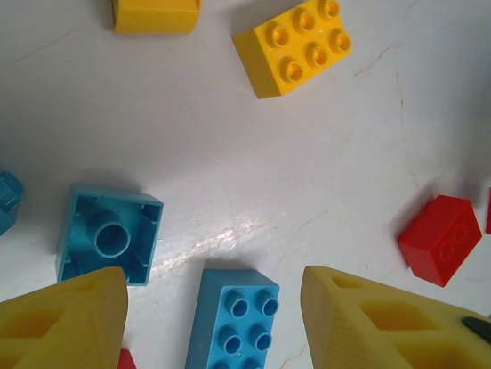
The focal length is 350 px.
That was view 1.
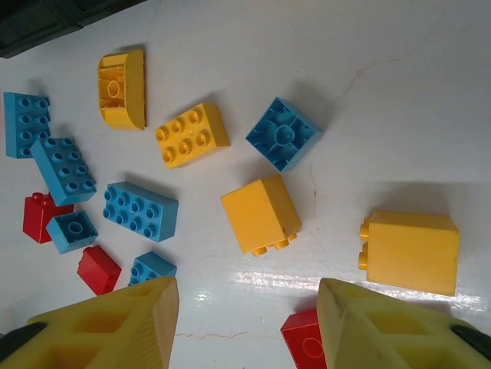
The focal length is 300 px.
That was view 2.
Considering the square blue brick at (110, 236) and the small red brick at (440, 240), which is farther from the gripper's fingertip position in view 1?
the small red brick

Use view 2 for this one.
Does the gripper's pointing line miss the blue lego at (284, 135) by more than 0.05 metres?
nope

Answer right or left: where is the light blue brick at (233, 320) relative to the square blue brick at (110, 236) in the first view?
right

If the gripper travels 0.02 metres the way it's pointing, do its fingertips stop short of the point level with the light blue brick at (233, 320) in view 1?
yep

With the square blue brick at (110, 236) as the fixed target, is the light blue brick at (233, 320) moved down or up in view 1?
up

